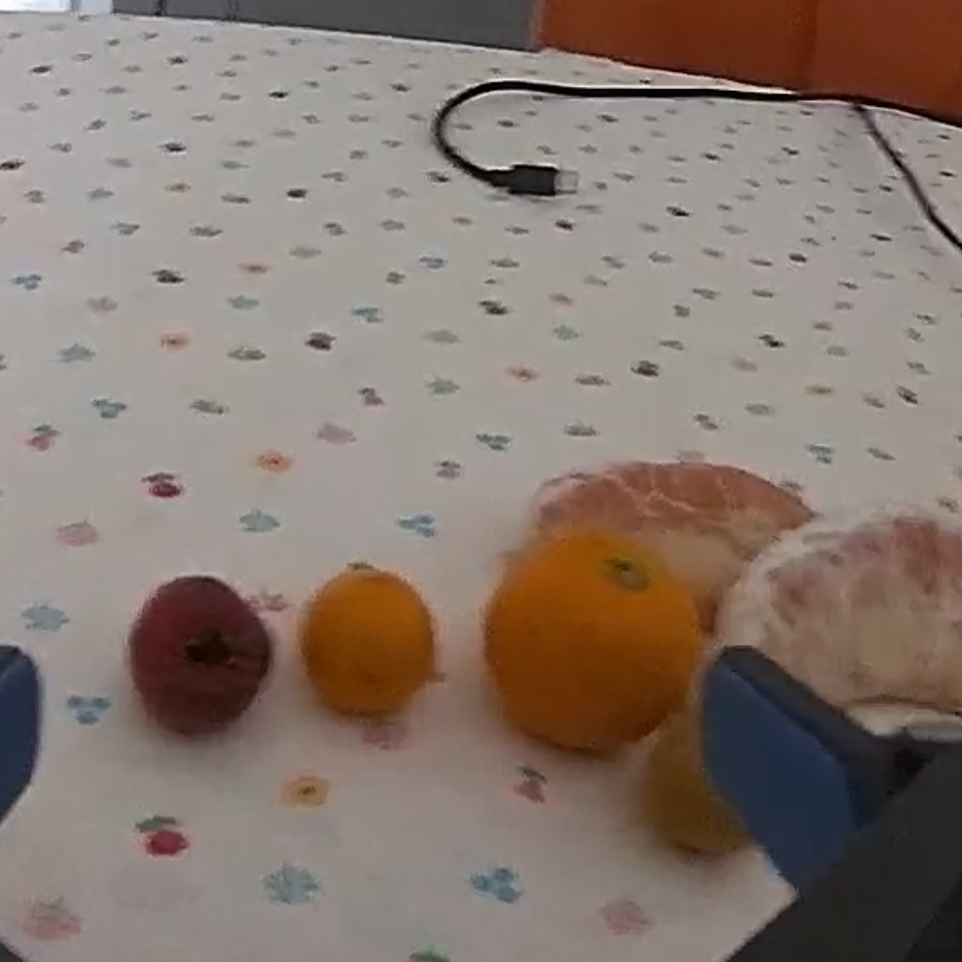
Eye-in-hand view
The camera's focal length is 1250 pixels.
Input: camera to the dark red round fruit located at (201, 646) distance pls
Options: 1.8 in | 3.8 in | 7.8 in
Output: 7.8 in
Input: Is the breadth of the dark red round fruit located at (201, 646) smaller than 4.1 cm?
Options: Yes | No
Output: Yes
